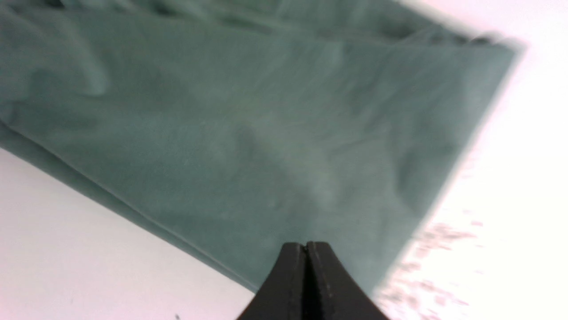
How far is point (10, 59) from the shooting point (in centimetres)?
29.7

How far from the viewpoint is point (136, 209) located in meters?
0.297

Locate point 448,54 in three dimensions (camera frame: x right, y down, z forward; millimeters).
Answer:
(115, -83, 297)

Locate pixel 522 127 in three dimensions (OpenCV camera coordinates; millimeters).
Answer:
(173, -30, 306)

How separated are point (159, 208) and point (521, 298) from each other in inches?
10.47

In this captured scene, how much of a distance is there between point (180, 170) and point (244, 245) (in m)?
0.070

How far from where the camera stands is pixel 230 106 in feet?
0.959

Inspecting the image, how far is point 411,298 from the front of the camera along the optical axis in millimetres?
284

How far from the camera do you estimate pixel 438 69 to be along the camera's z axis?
29.3 centimetres

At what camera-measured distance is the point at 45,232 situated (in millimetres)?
316

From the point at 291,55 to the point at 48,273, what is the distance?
0.816ft

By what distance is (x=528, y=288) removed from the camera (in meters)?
0.288

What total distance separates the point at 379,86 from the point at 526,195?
13.7 centimetres

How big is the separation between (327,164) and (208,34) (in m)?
0.141

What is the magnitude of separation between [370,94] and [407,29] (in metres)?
0.075

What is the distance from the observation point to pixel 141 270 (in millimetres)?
305

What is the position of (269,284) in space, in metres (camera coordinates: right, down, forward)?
(-0.005, 0.026, 0.090)

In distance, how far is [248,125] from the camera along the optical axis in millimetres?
286
